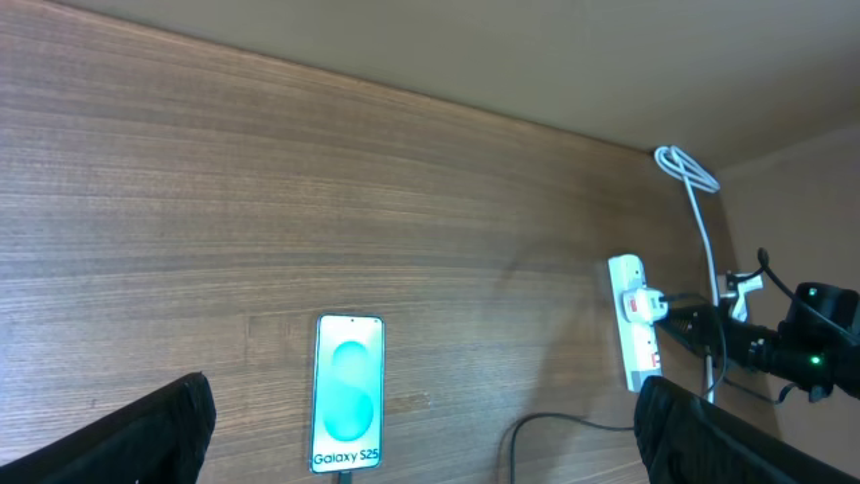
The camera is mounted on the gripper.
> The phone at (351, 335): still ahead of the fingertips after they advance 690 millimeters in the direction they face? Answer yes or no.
no
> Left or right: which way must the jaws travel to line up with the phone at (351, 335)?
left
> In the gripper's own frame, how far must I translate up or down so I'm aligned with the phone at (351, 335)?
down 207 millimeters
